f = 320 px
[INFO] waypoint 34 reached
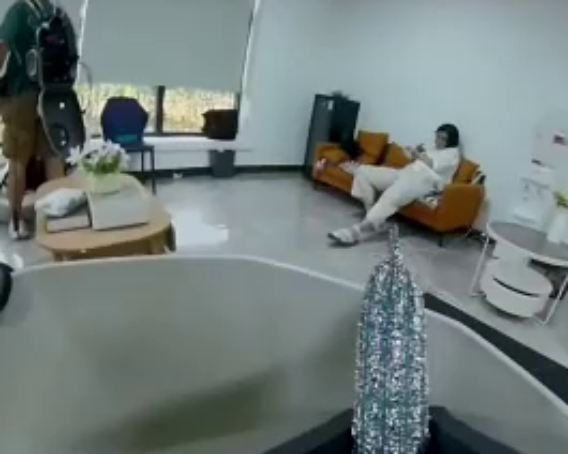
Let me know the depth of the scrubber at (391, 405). 0.07 m
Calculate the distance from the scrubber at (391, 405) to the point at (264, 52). 3.83 m
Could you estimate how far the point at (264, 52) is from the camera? 3.38 m
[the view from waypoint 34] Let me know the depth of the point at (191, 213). 2.67 m
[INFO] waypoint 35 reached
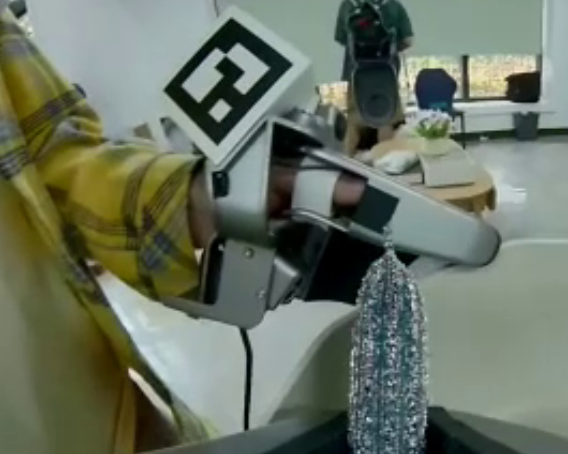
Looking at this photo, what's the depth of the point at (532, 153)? 2.36 m
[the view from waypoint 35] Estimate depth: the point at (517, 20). 2.32 m
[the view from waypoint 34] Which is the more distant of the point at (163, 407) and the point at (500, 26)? the point at (500, 26)
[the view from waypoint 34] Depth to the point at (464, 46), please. 2.40 m
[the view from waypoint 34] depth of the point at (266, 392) 0.18 m
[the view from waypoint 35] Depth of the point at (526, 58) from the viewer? 2.48 m
